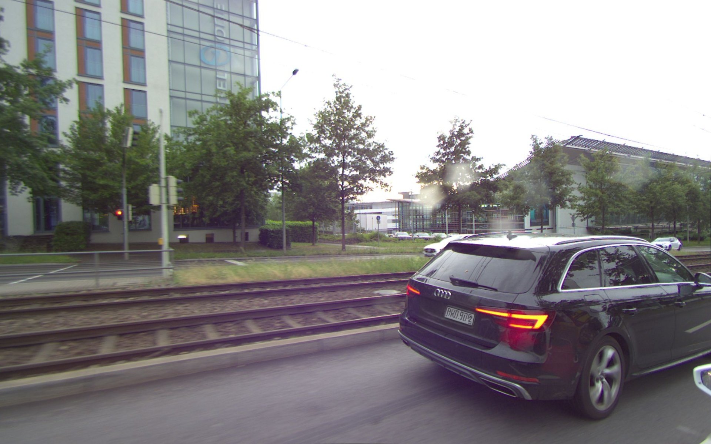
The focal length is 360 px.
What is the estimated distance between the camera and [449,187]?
30892 mm

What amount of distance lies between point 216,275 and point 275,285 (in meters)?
2.27

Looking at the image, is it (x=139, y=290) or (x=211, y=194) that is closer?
(x=139, y=290)

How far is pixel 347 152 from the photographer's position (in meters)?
29.4

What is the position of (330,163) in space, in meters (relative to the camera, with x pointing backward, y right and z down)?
(-25.48, -1.95, -4.09)

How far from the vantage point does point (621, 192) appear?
147 ft

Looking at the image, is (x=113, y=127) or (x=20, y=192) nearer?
(x=113, y=127)

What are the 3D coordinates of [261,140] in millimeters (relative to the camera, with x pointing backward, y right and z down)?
(-23149, -6125, -5169)

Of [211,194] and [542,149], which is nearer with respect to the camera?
[211,194]

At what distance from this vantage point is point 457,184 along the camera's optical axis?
32974 mm

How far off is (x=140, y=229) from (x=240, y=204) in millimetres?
11684

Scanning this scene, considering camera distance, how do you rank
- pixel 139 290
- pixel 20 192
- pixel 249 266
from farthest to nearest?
pixel 20 192, pixel 249 266, pixel 139 290

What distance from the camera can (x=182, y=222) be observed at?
3177cm

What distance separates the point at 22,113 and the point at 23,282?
1095cm

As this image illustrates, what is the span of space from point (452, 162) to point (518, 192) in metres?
14.2

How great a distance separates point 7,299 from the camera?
292 inches

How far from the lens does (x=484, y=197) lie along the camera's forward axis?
1352 inches

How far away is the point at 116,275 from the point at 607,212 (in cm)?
5038

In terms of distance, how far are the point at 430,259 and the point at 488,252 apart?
1.77ft

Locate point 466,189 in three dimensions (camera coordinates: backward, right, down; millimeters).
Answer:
(-30261, 9008, -2842)

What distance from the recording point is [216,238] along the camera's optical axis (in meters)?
33.0

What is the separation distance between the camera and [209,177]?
70.7 feet

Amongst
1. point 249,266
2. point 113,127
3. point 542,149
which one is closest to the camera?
point 249,266
